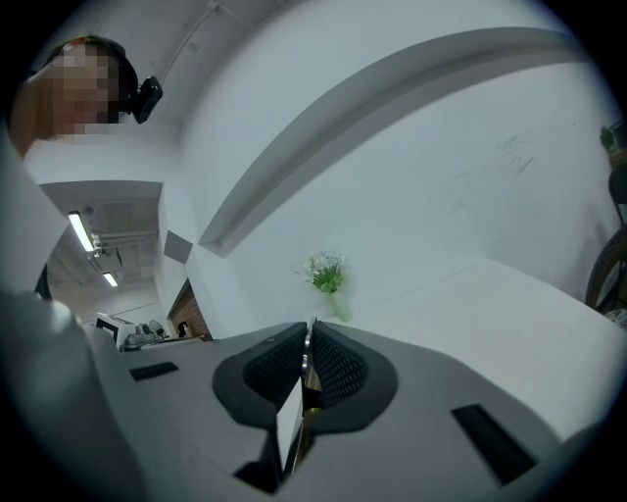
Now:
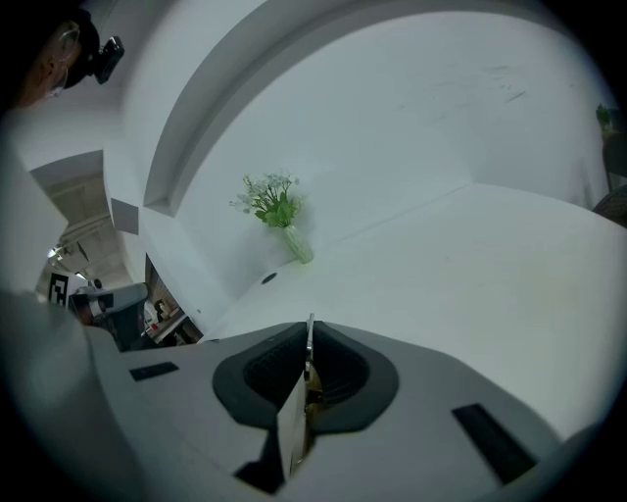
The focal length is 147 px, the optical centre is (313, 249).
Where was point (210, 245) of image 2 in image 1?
[256, 290]
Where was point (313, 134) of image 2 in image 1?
[359, 220]
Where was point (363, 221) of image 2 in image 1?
[395, 290]
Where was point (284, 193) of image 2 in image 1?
[334, 266]
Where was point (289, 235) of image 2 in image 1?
[335, 300]
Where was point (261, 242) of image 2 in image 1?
[306, 297]
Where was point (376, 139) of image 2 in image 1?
[408, 228]
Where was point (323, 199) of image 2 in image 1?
[364, 271]
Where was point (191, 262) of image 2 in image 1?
[234, 300]
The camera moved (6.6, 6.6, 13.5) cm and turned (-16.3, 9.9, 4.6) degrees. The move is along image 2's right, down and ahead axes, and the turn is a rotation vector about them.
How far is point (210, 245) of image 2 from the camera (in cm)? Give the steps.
Same point in image 1: (256, 290)
Lens distortion: too large to triangulate
Estimated depth ~ 70.6 cm
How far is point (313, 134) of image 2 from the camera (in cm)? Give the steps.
Same point in image 1: (359, 220)
Lens distortion: too large to triangulate
Estimated depth ~ 36.2 cm
